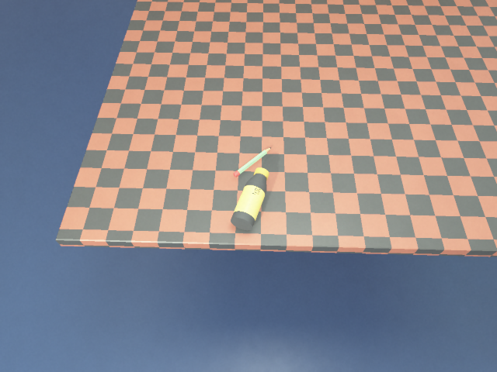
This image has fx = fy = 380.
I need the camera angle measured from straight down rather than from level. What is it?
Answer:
34 deg.
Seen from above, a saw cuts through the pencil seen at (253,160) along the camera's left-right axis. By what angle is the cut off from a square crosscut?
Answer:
46 deg.
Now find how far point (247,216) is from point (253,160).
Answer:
16 cm.
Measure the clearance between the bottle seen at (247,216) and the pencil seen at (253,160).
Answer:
3 cm.
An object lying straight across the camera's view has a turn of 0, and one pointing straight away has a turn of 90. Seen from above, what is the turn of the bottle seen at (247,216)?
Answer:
71 deg.
